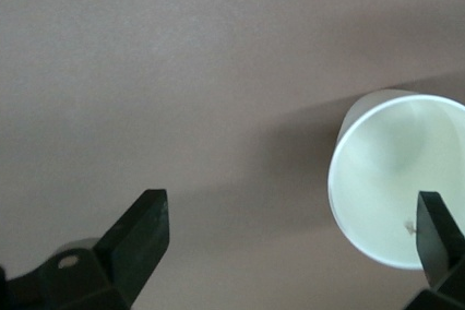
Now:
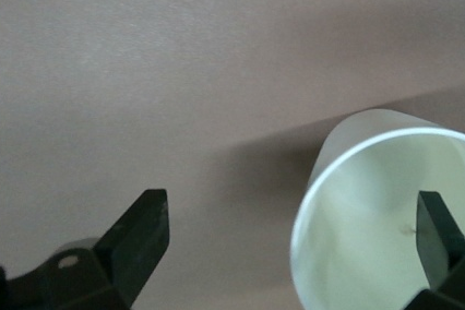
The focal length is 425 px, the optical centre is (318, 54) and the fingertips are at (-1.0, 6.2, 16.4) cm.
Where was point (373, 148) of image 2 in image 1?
[384, 117]
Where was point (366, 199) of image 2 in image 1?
[378, 162]
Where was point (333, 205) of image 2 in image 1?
[353, 165]
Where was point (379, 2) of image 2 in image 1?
[391, 5]
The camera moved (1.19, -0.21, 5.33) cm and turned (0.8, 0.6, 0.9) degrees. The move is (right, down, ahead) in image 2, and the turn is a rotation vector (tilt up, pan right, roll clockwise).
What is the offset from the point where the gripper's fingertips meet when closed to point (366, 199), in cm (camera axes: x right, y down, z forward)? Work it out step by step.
Match in image 1: (378, 162)
Lens distortion: small
Without the rotation = (378, 162) rotated by (-0.8, -0.6, -0.9) degrees = (375, 167)
Disparity in y = 167 − 199 = -32 px
Pixels from centre = 167 − 54 = 113 px
Depth = (focal length × move down − pixels from centre × move ahead) / disparity = (425 × (-0.21) − 113 × 5.33) / (-32) = (-89.25 − 602.29) / (-32) = -691.54 / (-32) = 21.6 cm
Right of the camera = (x − centre x) × depth / focal length = (366 − 318) × 21.6 / 425 = 2.4 cm
Down from the camera = (y − centre y) × depth / focal length = (199 − 54) × 21.6 / 425 = 7.4 cm
Offset = (right, down, depth) − fingertips = (2.4, 7.4, 21.6) − (-1.0, 6.2, 16.4) = (3.4, 1.2, 5.2) cm
Between the fingers? no
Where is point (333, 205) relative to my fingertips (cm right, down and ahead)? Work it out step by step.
Match in image 1: (353, 165)
Lens distortion: small
Without the rotation = (353, 165) rotated by (-0.8, -0.6, -0.9) degrees = (350, 171)
Disparity in y = 171 − 205 = -34 px
Pixels from centre = 171 − 54 = 117 px
Depth = (focal length × move down − pixels from centre × move ahead) / disparity = (425 × (-0.21) − 117 × 5.33) / (-34) = (-89.25 − 623.61) / (-34) = -712.86 / (-34) = 21.0 cm
Right of the camera = (x − centre x) × depth / focal length = (333 − 318) × 21.0 / 425 = 0.7 cm
Down from the camera = (y − centre y) × depth / focal length = (205 − 54) × 21.0 / 425 = 7.5 cm
Offset = (right, down, depth) − fingertips = (0.7, 7.5, 21.0) − (-1.0, 6.2, 16.4) = (1.7, 1.3, 4.6) cm
Between the fingers? no
